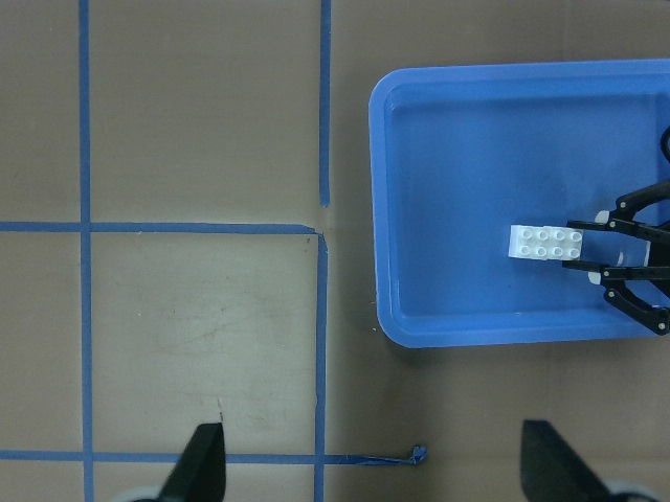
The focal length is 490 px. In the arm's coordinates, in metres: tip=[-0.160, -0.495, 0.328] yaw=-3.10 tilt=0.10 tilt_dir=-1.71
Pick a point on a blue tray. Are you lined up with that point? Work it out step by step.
Blue tray: pixel (378, 208)
Spot straight below the gripper: (347, 305)
Error right in the picture ≈ 0.031 m
Error up in the picture ≈ 0.096 m
Picture right, in the arm's axes = (cos(yaw), sin(yaw)) = (cos(-3.10), sin(-3.10)) = (-0.999, -0.042)
Picture up, in the arm's axes = (-sin(yaw), cos(yaw)) = (0.042, -0.999)
Move = error right × picture right + error up × picture up = 0.031 × (-0.999, -0.042) + 0.096 × (0.042, -0.999) = (-0.027, -0.097) m
New position = tip + move = (-0.160, -0.495) + (-0.027, -0.097) = (-0.187, -0.592) m
Distance to move = √((-0.027)² + (-0.097)²) = 0.101 m
Lined up (within 0.02 m)? 0.101 ≥ 0.02, so no
